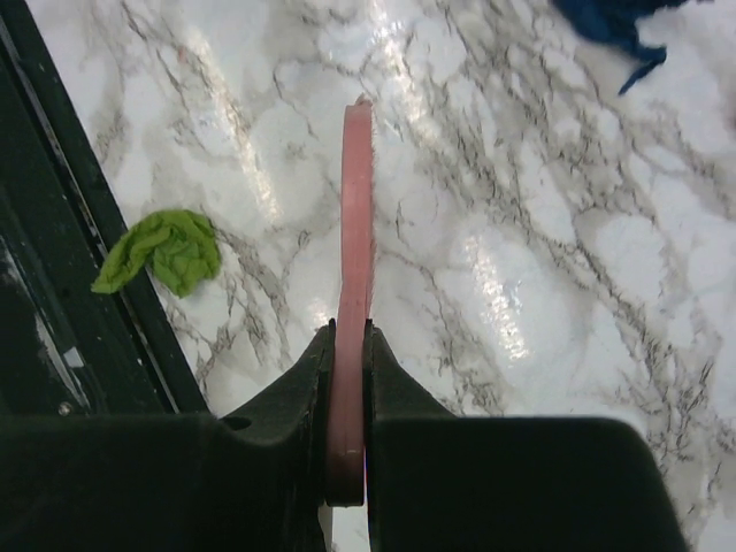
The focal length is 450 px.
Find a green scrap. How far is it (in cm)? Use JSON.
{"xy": [175, 240], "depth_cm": 32.2}
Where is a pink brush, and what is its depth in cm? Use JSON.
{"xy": [357, 206], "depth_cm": 15.3}
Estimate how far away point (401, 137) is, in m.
0.312
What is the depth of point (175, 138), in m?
0.325
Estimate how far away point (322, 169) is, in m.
0.319
